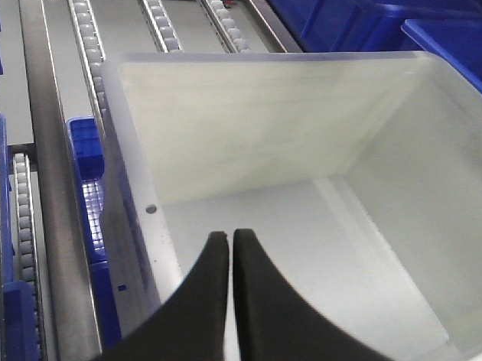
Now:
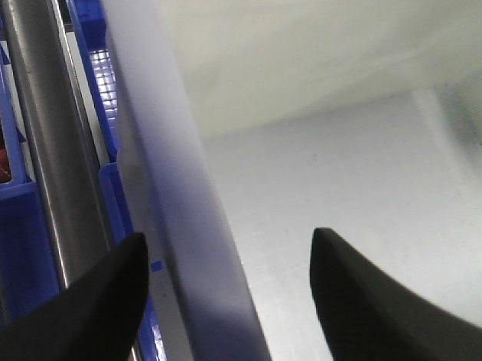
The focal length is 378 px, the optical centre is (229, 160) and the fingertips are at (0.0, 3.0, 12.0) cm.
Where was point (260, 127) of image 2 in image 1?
[204, 198]
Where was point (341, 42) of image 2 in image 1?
[236, 132]
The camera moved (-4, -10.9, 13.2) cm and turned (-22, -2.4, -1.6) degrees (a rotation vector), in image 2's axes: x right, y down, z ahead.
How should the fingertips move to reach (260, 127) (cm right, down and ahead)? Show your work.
Match in image 1: (204, 198)
Lens distortion: small
Corrected for the turn = (204, 198) rotated by (22, 2.4, 1.6) degrees = (220, 49)
Parallax in y = 49 - 127 = -78 px
Pixels from centre = 49 - 160 = -111 px
Depth = (focal length * move down - pixels from centre * move ahead) / parallax = (378 * (-10.9) - (-111) * 13.2) / (-78) = (-4120.2 - (-1465.2)) / (-78) = -2655 / (-78) = 34.0 cm
Right of the camera = (x - centre x) * depth / focal length = (260 - 229) * 34.0 / 378 = 2.8 cm
Down from the camera = (y - centre y) * depth / focal length = (127 - 160) * 34.0 / 378 = -3.0 cm
From the fingertips = (right, down, depth) - fingertips = (2.8, -3.0, 34.0) - (0.0, 3.0, 12.0) = (2.8, -6.0, 22.0) cm
Between the fingers? no
